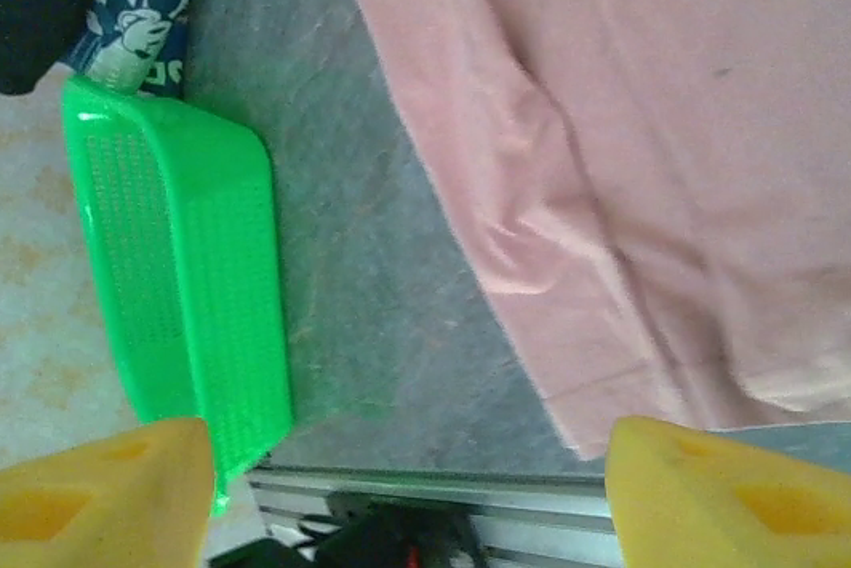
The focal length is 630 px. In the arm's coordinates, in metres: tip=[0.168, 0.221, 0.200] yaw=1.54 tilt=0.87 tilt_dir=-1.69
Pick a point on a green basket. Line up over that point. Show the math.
Green basket: at (170, 176)
Spot straight below the gripper: (841, 176)
Gap right in the picture ≈ -0.342 m
Gap up in the picture ≈ -0.068 m
Picture right, in the arm's axes = (cos(yaw), sin(yaw)) = (cos(1.54), sin(1.54)) = (0.031, 1.000)
Picture up, in the arm's axes = (-sin(yaw), cos(yaw)) = (-1.000, 0.031)
Move = gap right × picture right + gap up × picture up = -0.342 × (0.031, 1.000) + (-0.068) × (-1.000, 0.031) = (0.057, -0.344) m
New position = tip + move = (0.168, 0.221) + (0.057, -0.344) = (0.225, -0.123) m
Distance to move = √(0.057² + (-0.344)²) = 0.349 m
Lined up before the move (within 0.02 m)? 0.349 ≥ 0.02, so no
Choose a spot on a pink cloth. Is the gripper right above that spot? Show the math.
Pink cloth: at (643, 36)
Spot straight below the gripper: (841, 176)
Gap right in the picture ≈ -0.077 m
Gap up in the picture ≈ 0.039 m
Picture right, in the arm's axes = (cos(yaw), sin(yaw)) = (cos(1.54), sin(1.54)) = (0.031, 1.000)
Picture up, in the arm's axes = (-sin(yaw), cos(yaw)) = (-1.000, 0.031)
Move = gap right × picture right + gap up × picture up = -0.077 × (0.031, 1.000) + 0.039 × (-1.000, 0.031) = (-0.041, -0.076) m
New position = tip + move = (0.168, 0.221) + (-0.041, -0.076) = (0.127, 0.145) m
Distance to move = √((-0.041)² + (-0.076)²) = 0.086 m
Lined up (within 0.02 m)? 0.086 ≥ 0.02, so no
